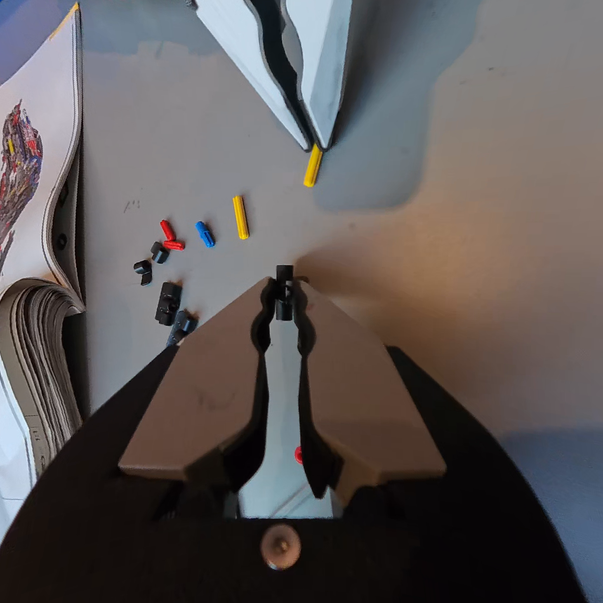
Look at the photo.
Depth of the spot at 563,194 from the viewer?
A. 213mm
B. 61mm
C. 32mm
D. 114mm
D

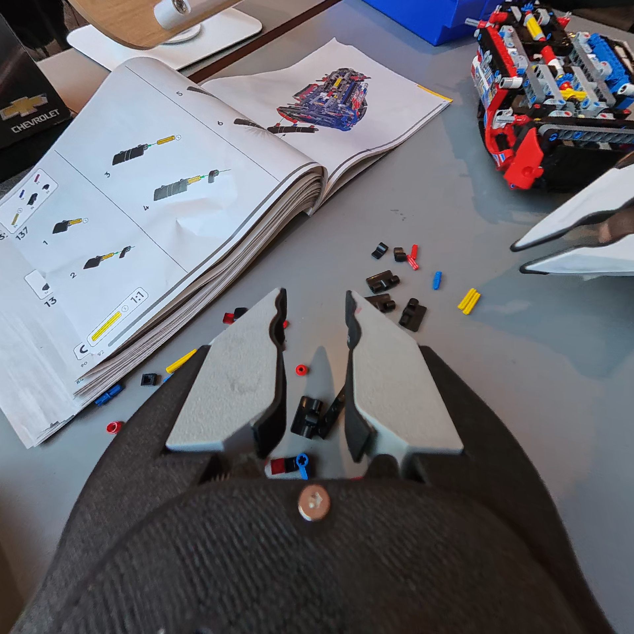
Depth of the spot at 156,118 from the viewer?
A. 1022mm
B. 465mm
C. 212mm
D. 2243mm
C

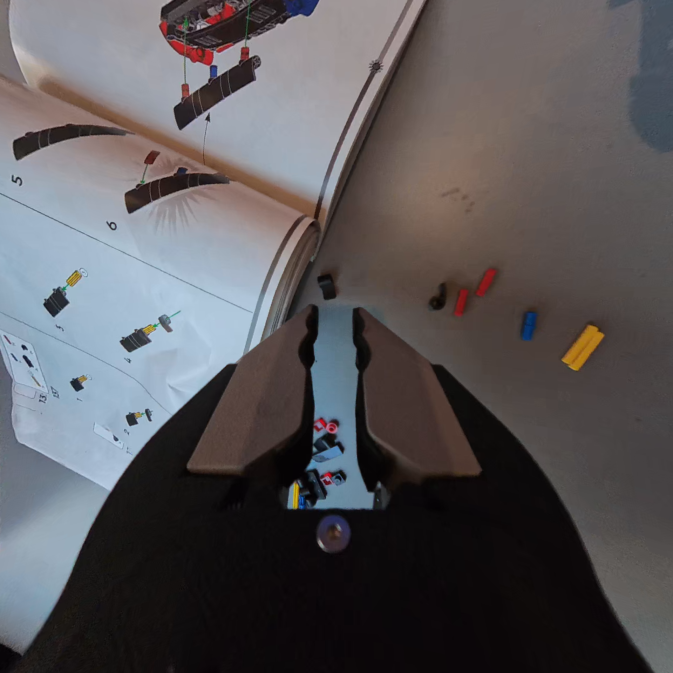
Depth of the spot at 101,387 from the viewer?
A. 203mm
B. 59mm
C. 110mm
A

